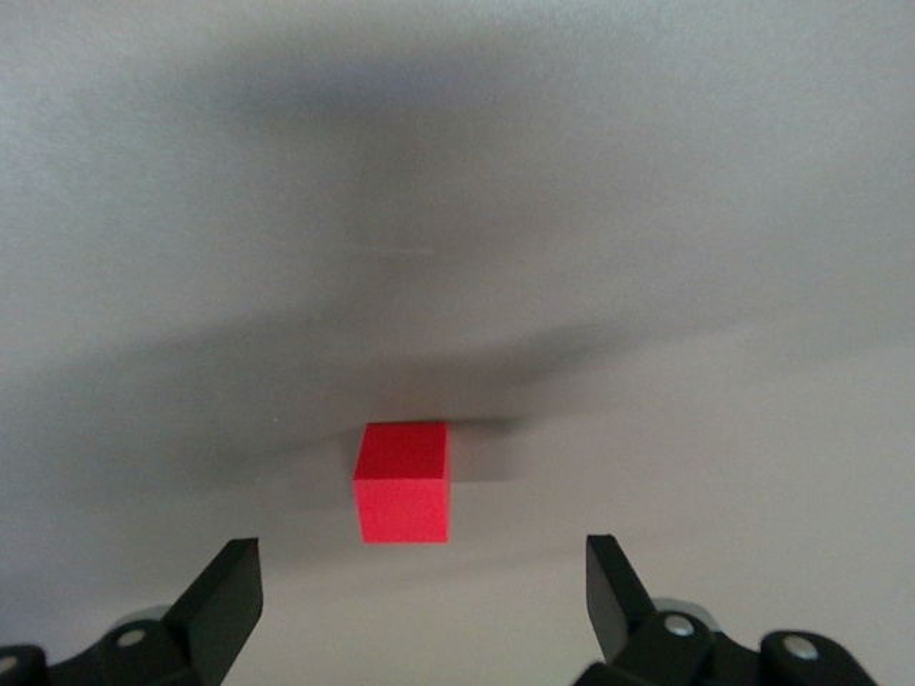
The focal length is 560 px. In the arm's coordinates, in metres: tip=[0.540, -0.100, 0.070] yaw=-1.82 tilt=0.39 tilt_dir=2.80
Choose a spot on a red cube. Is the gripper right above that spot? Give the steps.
Red cube: pixel (402, 479)
Spot straight below the gripper: (439, 401)
Gap right in the image ≈ -0.013 m
Gap up in the image ≈ -0.014 m
Image right, in the arm's axes = (cos(yaw), sin(yaw)) = (cos(-1.82), sin(-1.82)) = (-0.247, -0.969)
Image up, in the arm's axes = (-sin(yaw), cos(yaw)) = (0.969, -0.247)
Move = gap right · image right + gap up · image up = -0.013 · (-0.247, -0.969) + (-0.014) · (0.969, -0.247) = (-0.010, 0.016) m
New position = tip + move = (0.540, -0.100) + (-0.010, 0.016) = (0.530, -0.084) m
Length of the move = √((-0.010)² + 0.016²) = 0.019 m
Lined up (within 0.02 m)? 0.019 < 0.02, so yes
